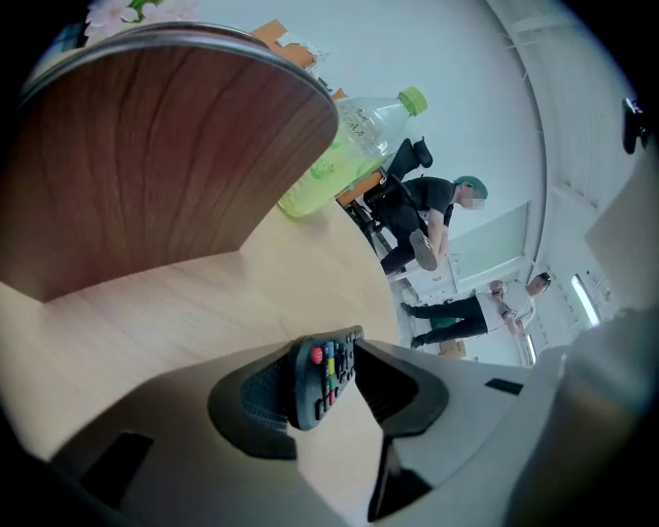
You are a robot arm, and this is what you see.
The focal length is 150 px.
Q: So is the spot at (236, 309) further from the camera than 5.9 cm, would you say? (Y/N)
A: Y
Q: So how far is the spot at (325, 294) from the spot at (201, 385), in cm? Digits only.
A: 14.6
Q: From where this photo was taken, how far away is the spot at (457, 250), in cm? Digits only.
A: 208.5
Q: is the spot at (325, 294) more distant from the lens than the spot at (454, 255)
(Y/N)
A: N
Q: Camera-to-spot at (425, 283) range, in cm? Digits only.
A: 208.3
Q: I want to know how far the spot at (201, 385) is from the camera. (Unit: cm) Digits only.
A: 6.1
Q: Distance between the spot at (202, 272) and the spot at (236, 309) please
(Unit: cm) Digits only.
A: 3.6
